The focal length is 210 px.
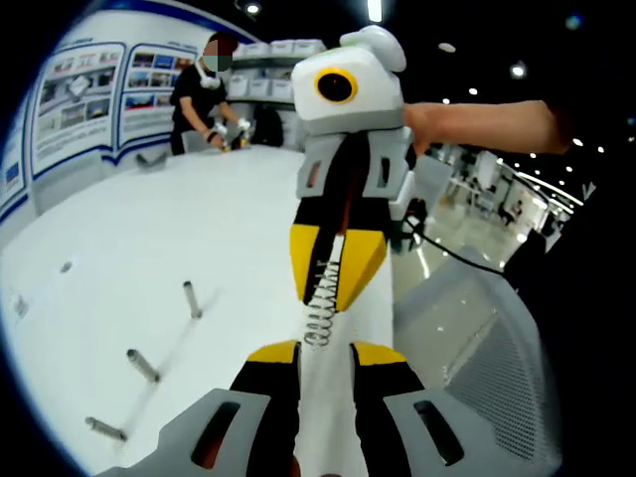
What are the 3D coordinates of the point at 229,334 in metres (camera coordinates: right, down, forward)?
(-0.114, 0.112, 0.226)

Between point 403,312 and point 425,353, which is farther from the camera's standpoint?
point 403,312

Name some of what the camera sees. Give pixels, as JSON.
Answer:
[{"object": "spring", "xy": [318, 320]}]

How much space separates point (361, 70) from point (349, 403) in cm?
29.4

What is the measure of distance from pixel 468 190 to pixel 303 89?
605.1cm

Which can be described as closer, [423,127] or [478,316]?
[423,127]

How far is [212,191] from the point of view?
1.924 feet

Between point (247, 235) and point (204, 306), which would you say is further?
point (247, 235)

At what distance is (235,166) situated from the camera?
2.894ft

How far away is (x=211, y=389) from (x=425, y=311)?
30.9 centimetres

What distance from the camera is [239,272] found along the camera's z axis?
0.324m

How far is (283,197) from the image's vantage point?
0.645 meters

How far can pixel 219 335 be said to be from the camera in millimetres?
220

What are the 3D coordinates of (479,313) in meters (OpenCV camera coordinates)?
(0.203, 0.090, 0.204)

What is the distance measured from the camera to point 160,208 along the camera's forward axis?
1.437 feet

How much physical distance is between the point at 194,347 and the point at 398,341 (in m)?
0.278

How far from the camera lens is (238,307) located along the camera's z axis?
0.266 m

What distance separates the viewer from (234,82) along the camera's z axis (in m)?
1.886
